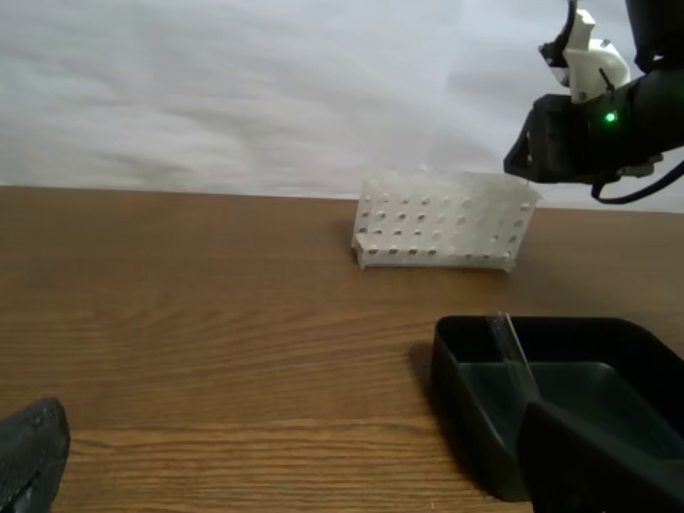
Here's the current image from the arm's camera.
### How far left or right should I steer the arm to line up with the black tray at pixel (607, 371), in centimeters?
I'd say 25 centimeters right.

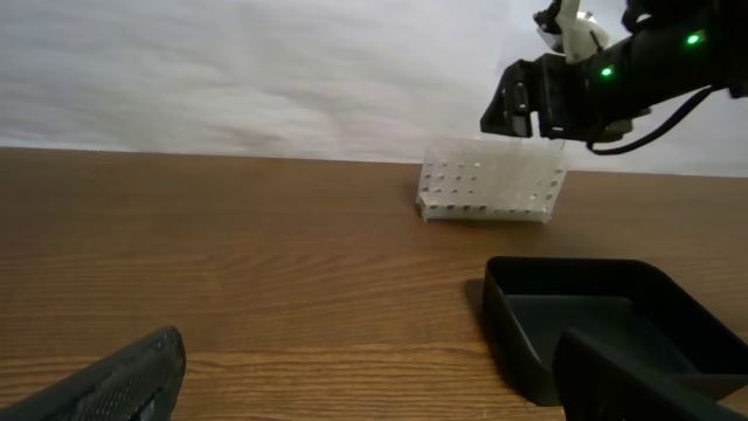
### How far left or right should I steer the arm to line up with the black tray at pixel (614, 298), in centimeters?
I'd say 24 centimeters right.

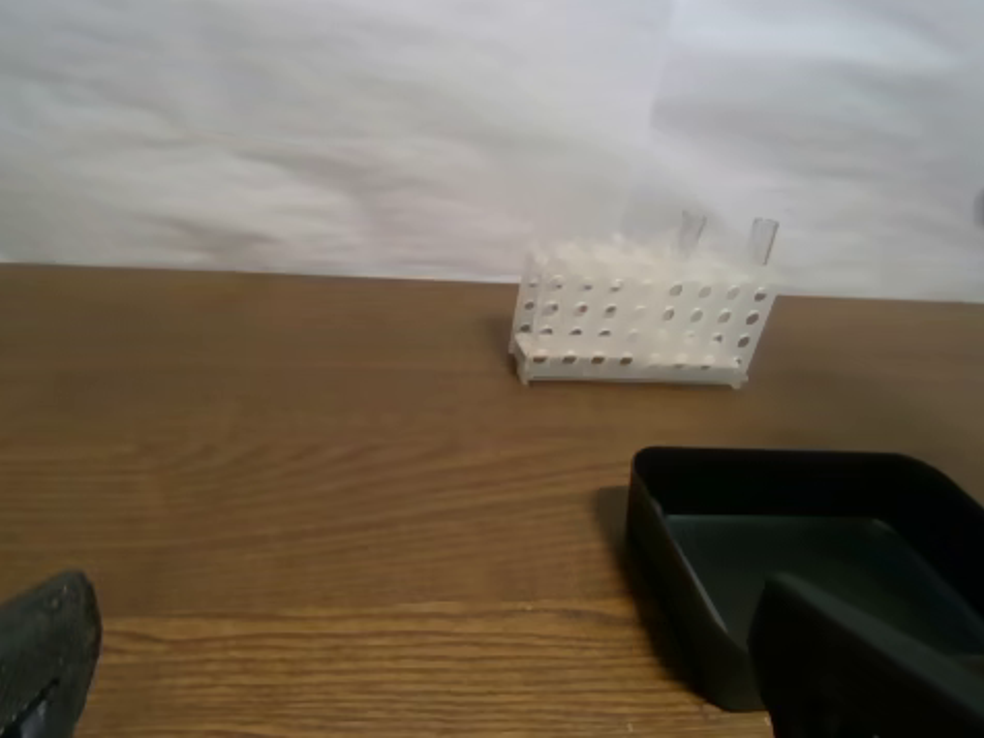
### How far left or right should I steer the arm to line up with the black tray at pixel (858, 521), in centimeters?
I'd say 24 centimeters right.

